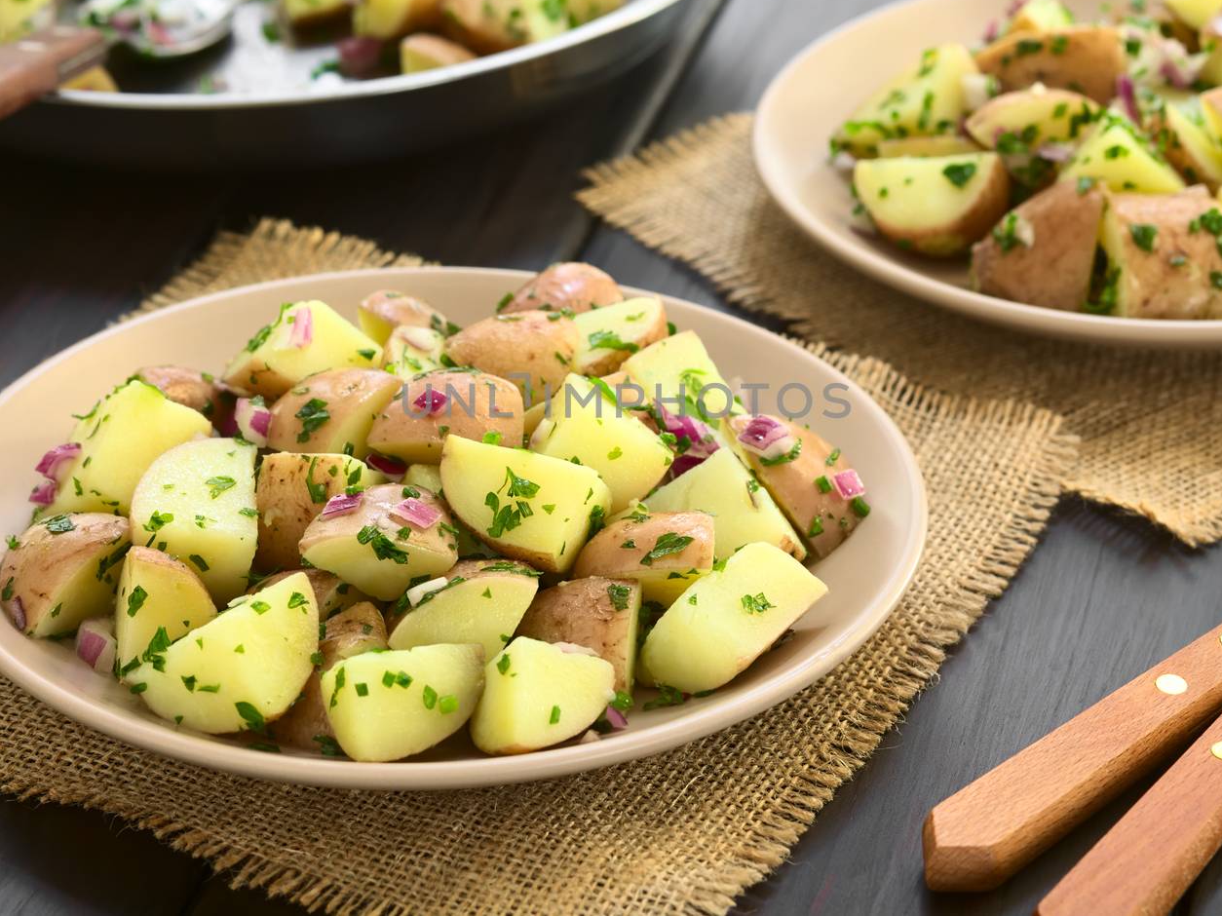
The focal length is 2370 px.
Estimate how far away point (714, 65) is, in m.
0.872
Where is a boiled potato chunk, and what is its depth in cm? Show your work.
Location: (235, 663)
Endpoints: (152, 710), (318, 616)
Span in the image = sqrt((318 - 152)^2 + (710 - 616)^2) = 191 px
Real span: about 4.2 cm
Depth = focal length * real span / span in the image = 2370 * 4.2 / 191 = 52.1 cm
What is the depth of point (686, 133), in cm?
82.7
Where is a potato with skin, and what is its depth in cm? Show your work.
Location: (934, 199)
Endpoints: (860, 199), (1007, 199)
Span in the image = 1007 - 860 = 147 px
Real span: about 4.4 cm
Depth = focal length * real span / span in the image = 2370 * 4.4 / 147 = 70.9 cm
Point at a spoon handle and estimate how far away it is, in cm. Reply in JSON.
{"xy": [7, 78], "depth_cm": 69.9}
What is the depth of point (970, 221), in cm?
69.9
